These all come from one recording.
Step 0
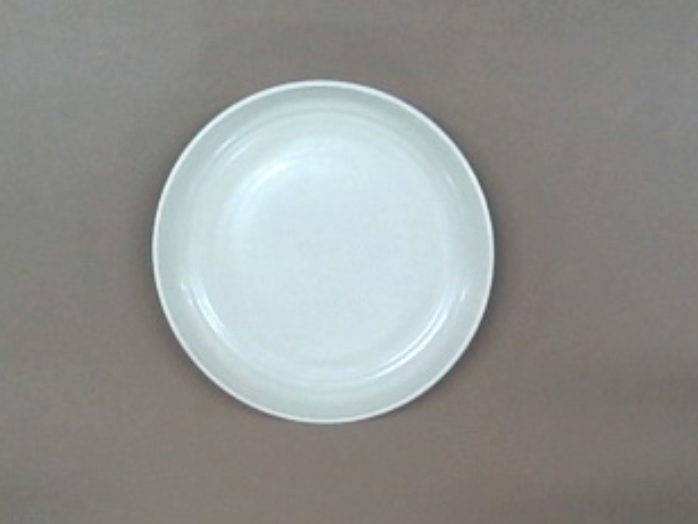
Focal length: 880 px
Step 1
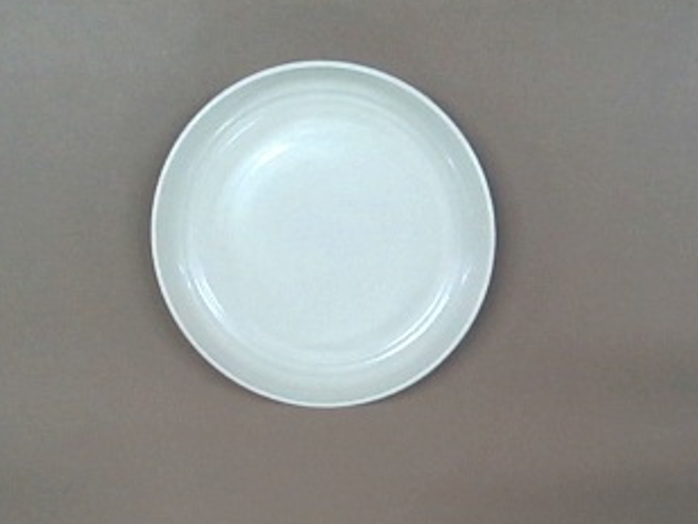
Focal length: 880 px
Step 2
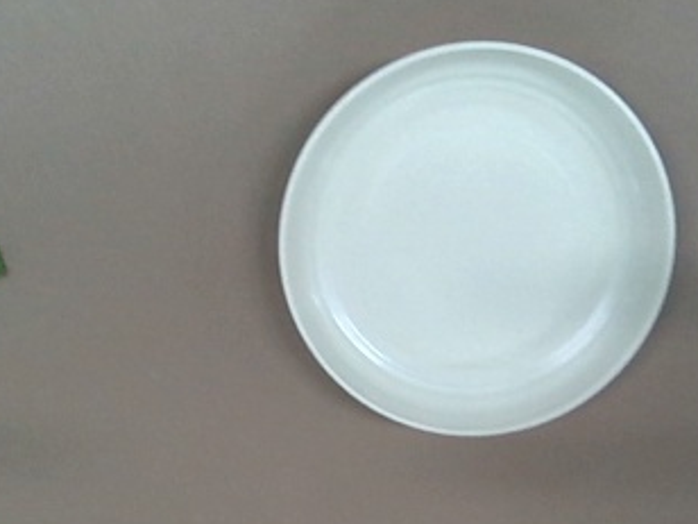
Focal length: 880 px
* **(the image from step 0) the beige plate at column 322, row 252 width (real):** 0.200 metres
